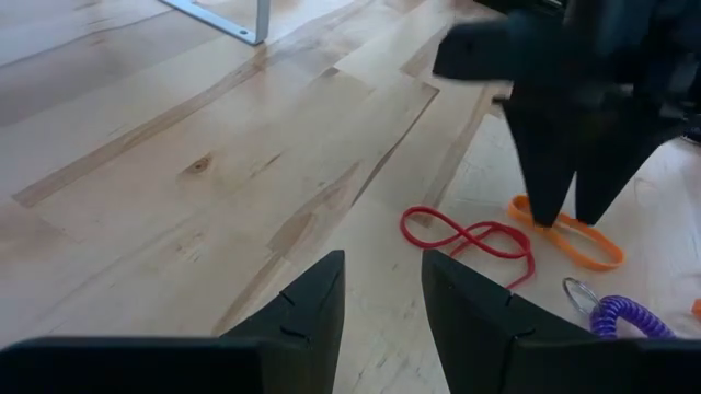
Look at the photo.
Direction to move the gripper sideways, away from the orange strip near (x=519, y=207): left.
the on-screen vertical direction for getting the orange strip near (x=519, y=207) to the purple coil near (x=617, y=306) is down
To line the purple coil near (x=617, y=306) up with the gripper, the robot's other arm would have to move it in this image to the left.
